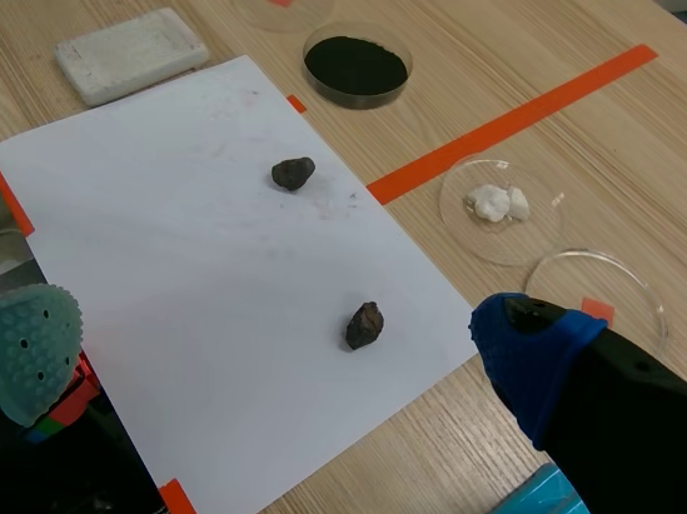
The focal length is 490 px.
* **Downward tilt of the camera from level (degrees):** 59
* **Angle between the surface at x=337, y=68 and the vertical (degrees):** 88
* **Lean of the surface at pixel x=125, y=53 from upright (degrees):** 88
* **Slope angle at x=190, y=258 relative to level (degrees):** 1
